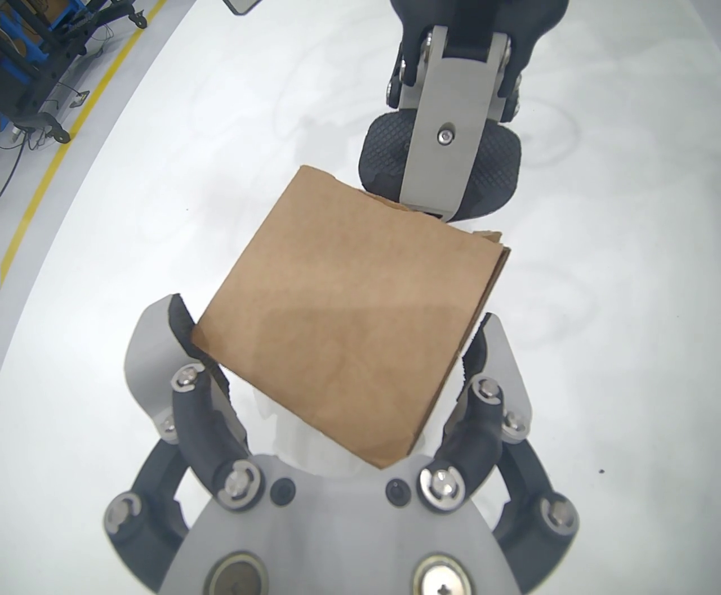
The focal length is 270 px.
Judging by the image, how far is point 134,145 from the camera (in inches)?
9.59

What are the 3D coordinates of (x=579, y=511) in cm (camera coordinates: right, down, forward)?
(11.8, 10.5, 12.3)

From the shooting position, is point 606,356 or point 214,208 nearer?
point 606,356

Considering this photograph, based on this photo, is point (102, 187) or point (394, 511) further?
point (102, 187)

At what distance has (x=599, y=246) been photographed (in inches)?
6.36

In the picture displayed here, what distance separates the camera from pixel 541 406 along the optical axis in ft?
0.461

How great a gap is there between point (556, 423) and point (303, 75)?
327 mm

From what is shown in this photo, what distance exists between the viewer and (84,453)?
0.162m

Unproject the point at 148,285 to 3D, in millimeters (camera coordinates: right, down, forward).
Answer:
(-146, -13, 195)

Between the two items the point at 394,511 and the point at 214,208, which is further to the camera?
the point at 214,208

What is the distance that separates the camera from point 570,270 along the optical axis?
0.160m

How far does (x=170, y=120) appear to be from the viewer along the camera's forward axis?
246mm

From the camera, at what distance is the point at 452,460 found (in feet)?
0.211

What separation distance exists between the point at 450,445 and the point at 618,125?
27.5 centimetres

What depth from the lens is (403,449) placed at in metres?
0.075

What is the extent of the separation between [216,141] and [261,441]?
24.1cm

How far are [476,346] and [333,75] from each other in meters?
0.262

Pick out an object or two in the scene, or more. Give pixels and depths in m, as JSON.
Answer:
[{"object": "carton", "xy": [350, 332], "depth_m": 0.082}]
